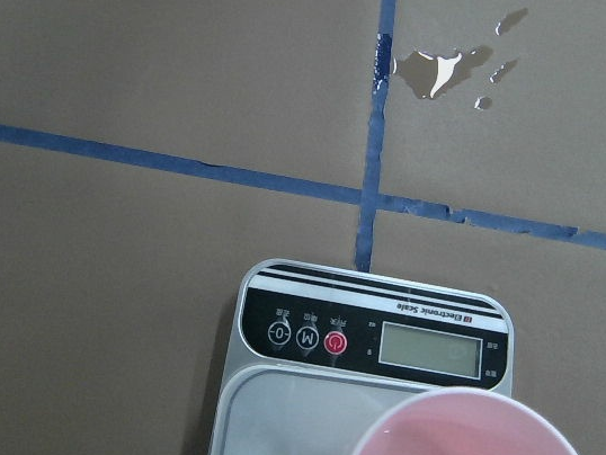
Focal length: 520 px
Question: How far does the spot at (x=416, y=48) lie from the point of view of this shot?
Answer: 34cm

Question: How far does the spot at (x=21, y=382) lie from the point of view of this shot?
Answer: 26cm

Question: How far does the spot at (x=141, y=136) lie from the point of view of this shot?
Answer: 31cm

